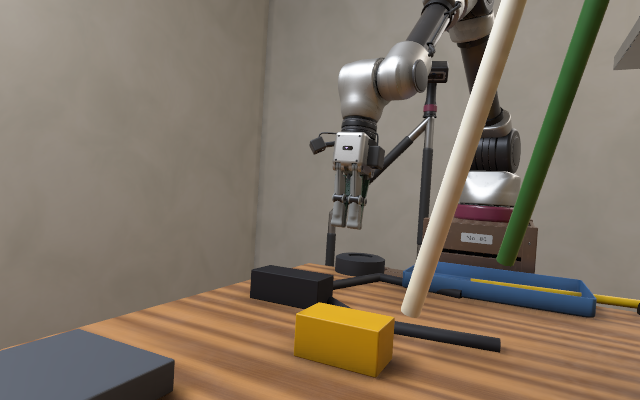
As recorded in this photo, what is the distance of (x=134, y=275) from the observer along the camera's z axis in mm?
2383

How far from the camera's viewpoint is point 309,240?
3225 mm

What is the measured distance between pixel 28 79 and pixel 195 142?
1055mm

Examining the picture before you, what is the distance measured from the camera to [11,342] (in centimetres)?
182.0

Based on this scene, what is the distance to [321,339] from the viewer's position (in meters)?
0.45

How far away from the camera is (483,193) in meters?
1.08

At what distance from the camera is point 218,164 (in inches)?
117.16

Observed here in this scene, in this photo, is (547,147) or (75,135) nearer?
(547,147)

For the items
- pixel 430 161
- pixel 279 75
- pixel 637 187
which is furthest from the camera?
pixel 279 75

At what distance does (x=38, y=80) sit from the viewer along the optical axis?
185.1cm

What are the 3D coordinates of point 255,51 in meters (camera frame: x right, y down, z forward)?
(-0.519, -1.194, 3.286)

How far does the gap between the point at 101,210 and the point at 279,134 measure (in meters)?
1.56

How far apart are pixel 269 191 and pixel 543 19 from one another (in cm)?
225.4

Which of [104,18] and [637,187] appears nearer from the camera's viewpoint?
[104,18]

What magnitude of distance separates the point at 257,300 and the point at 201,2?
260.7cm

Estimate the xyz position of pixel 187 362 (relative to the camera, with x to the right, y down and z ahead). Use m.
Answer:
(-0.141, 0.173, 0.436)

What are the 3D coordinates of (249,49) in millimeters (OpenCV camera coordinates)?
(-555, -1184, 3215)

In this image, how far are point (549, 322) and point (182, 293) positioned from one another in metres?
2.48

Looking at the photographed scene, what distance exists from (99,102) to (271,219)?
1.61m

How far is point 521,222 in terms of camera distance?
0.46 meters

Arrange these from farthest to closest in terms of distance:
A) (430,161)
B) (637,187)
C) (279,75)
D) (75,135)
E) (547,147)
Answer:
(279,75), (637,187), (75,135), (430,161), (547,147)

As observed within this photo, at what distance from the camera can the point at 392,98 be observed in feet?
2.28

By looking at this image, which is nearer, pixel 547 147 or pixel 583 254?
pixel 547 147
